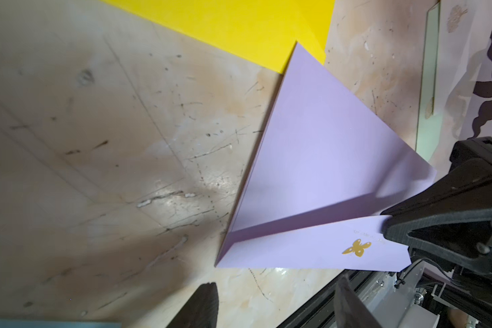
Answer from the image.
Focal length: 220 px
Getting the TCP in line with the lilac envelope at (334, 168) takes 5 centimetres to the right and 2 centimetres up.
The approach-axis offset between the TCP and the lilac envelope at (334, 168) is 8 centimetres.
